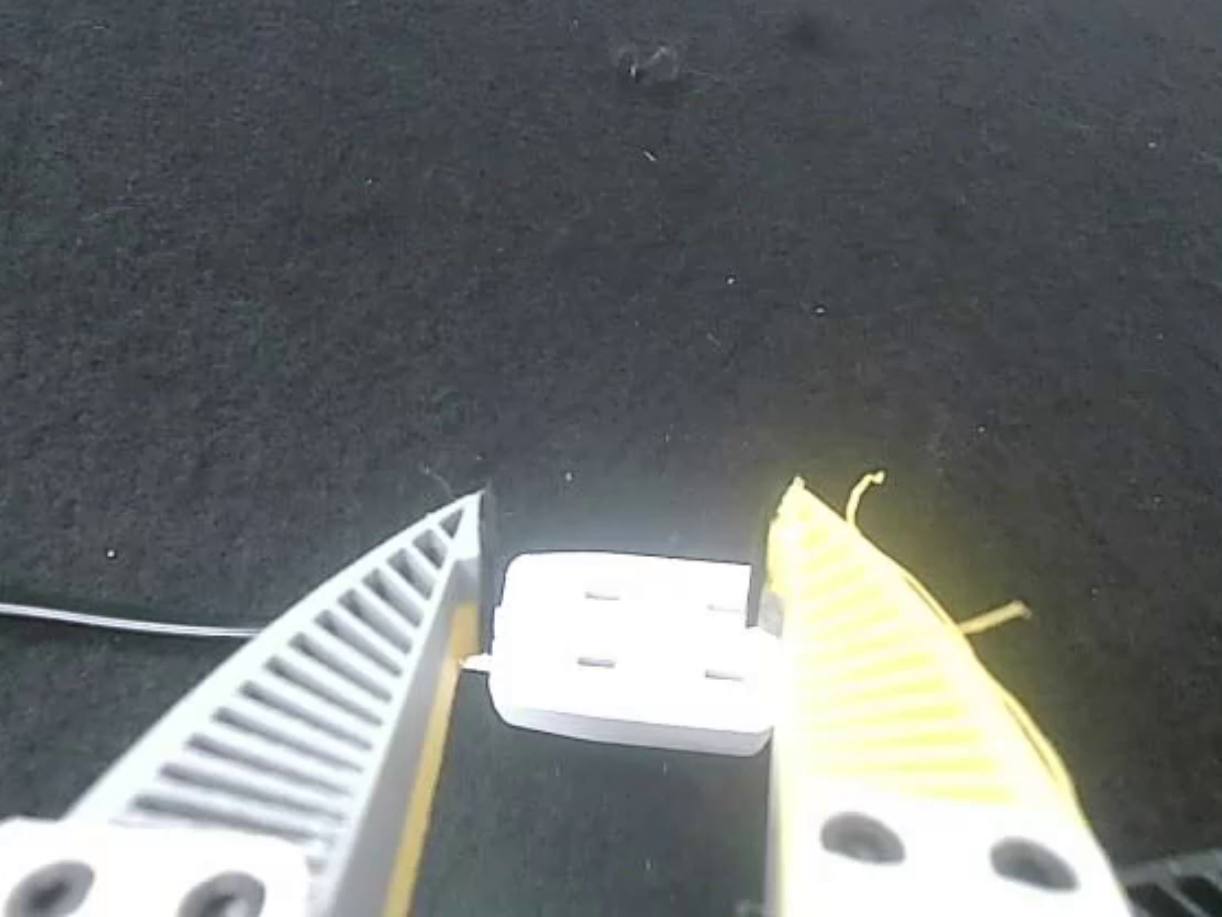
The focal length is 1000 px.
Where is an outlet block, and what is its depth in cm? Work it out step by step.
Position in the image: (629, 649)
Edges: (624, 743), (641, 555)
Span in pixels = sqrt((641 - 624)^2 + (743 - 555)^2) = 189 px
Actual span ≈ 3.2 cm
Depth = focal length * actual span / span in pixels = 1000 * 3.2 / 189 = 16.9 cm
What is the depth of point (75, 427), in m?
0.21
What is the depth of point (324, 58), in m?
0.28
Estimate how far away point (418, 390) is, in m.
0.22
